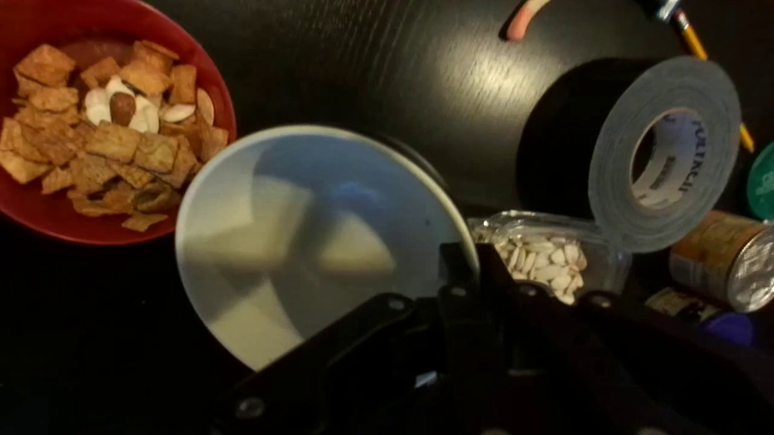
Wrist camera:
Someone directly in front of the camera, looking back at it, wants to face the red bowl located at <92, 28>. Should they turn left or right? right
Dragging the grey tape roll to the right in the image: toward the centre or away from the centre? away from the centre
If you cut the picture in two and binned the half without the grey tape roll, which half, left or right, did you bin? left
